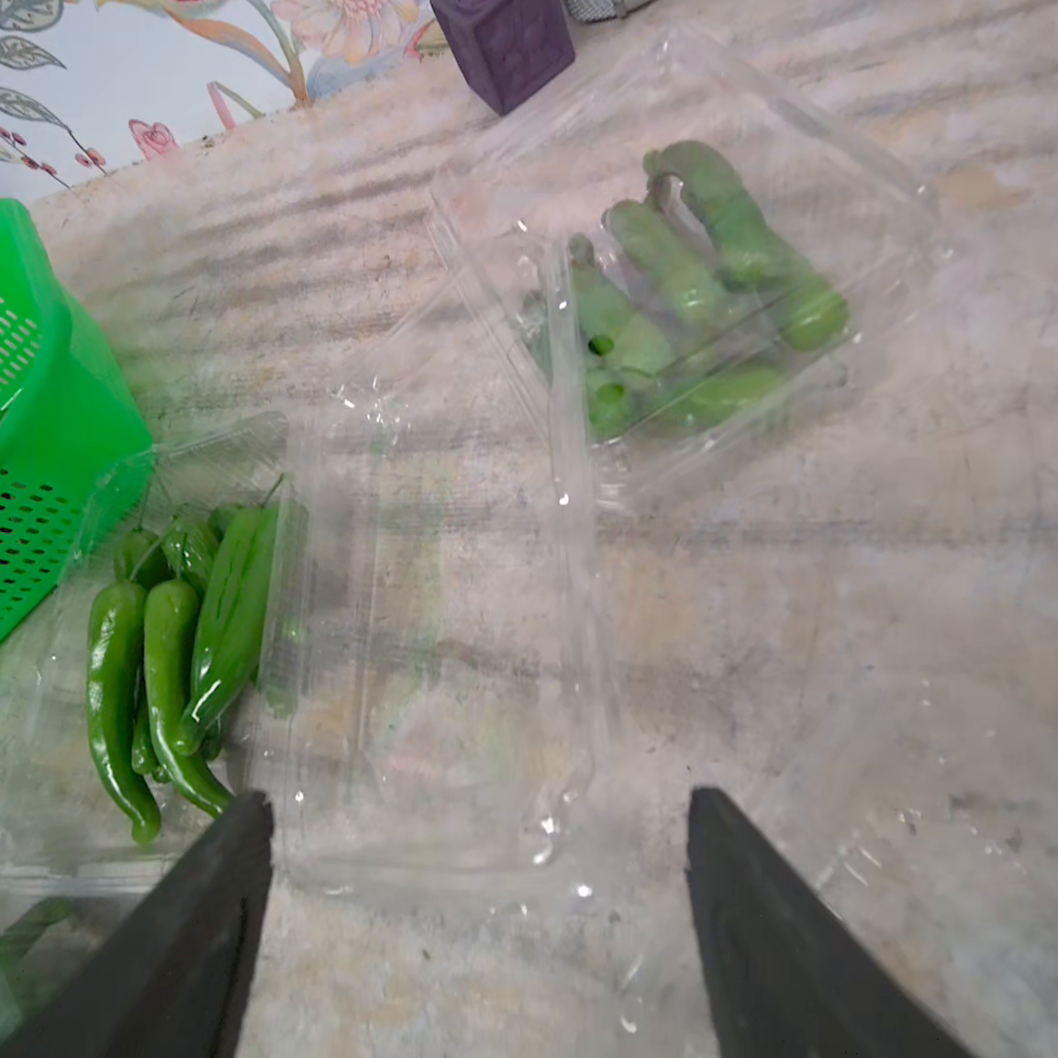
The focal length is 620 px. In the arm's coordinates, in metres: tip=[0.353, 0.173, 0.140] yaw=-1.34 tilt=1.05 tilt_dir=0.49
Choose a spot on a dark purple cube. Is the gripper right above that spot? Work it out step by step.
Dark purple cube: pixel (500, 12)
Spot straight below the gripper: (644, 858)
Offset right in the picture ≈ -0.017 m
Offset up in the picture ≈ 0.384 m
Picture right, in the arm's axes = (cos(yaw), sin(yaw)) = (cos(-1.34), sin(-1.34)) = (0.229, -0.973)
Picture up, in the arm's axes = (-sin(yaw), cos(yaw)) = (0.973, 0.229)
Move = offset right × picture right + offset up × picture up = -0.017 × (0.229, -0.973) + 0.384 × (0.973, 0.229) = (0.370, 0.104) m
New position = tip + move = (0.353, 0.173) + (0.370, 0.104) = (0.723, 0.277) m
Distance to move = √(0.370² + 0.104²) = 0.384 m
Lined up (within 0.02 m)? 0.384 ≥ 0.02, so no
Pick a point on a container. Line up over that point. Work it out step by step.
Container: pixel (751, 257)
Spot straight below the gripper: (644, 858)
Offset right in the picture ≈ 0.072 m
Offset up in the picture ≈ 0.178 m
Picture right, in the arm's axes = (cos(yaw), sin(yaw)) = (cos(-1.34), sin(-1.34)) = (0.229, -0.973)
Picture up, in the arm's axes = (-sin(yaw), cos(yaw)) = (0.973, 0.229)
Move = offset right × picture right + offset up × picture up = 0.072 × (0.229, -0.973) + 0.178 × (0.973, 0.229) = (0.190, -0.029) m
New position = tip + move = (0.353, 0.173) + (0.190, -0.029) = (0.543, 0.144) m
Distance to move = √(0.190² + (-0.029)²) = 0.192 m
Lined up to begin with (within 0.02 m)? 0.192 ≥ 0.02, so no
